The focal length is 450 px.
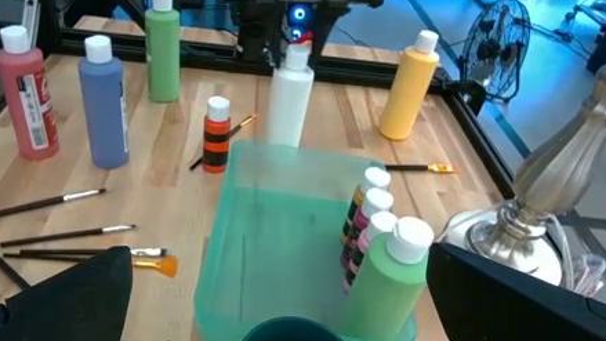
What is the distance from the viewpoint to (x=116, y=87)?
49.0 cm

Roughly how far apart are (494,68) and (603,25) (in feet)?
7.036

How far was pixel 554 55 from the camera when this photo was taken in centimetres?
379.2

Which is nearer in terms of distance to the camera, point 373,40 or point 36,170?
point 36,170

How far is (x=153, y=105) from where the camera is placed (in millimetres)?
689

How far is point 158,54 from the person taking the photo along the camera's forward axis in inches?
25.51

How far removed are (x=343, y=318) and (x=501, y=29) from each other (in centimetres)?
259.7

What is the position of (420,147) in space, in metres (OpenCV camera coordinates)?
(0.181, -0.036, 0.729)

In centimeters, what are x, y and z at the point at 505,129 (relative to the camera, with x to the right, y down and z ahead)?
(113.3, -23.0, 267.9)

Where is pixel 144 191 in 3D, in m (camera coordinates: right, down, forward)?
(-0.197, 0.025, 0.534)

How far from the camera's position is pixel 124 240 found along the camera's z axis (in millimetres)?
466

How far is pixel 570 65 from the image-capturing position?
144.82 inches

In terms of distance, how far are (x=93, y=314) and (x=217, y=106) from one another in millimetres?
469

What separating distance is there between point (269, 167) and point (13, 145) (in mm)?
345

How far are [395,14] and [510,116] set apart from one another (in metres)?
1.487

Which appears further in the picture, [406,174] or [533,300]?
[406,174]

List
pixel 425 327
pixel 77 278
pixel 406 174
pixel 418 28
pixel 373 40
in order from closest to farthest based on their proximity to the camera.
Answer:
pixel 77 278 < pixel 425 327 < pixel 406 174 < pixel 373 40 < pixel 418 28

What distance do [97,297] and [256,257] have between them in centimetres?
41.4

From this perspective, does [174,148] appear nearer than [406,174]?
Yes

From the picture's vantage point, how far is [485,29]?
2.609m

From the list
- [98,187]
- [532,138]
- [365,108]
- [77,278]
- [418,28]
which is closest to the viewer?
[77,278]

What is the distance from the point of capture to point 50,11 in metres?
0.725

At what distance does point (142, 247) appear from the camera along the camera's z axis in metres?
0.465
